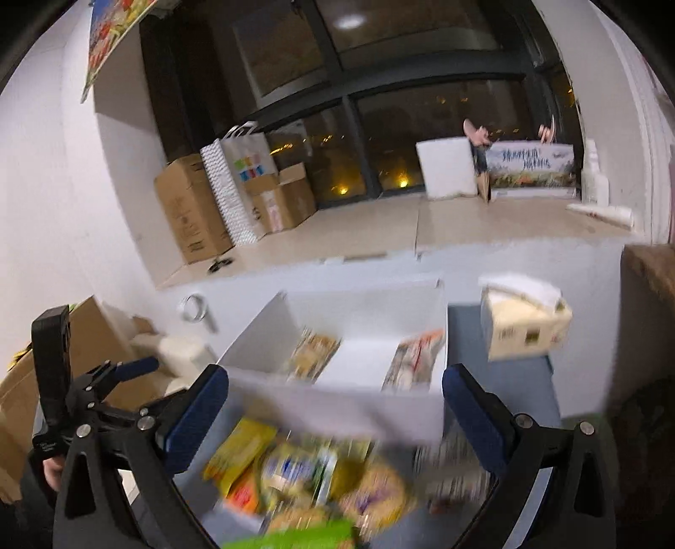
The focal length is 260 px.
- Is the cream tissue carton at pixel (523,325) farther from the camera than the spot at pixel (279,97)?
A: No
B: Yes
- A: No
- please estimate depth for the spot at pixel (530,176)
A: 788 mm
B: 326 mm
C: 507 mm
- C: 507 mm
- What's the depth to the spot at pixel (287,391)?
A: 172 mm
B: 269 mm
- B: 269 mm
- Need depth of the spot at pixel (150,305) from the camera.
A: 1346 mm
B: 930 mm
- B: 930 mm
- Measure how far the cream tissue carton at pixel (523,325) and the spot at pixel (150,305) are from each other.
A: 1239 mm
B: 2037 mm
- A: 1239 mm
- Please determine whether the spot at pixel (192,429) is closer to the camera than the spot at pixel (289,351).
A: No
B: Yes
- B: Yes
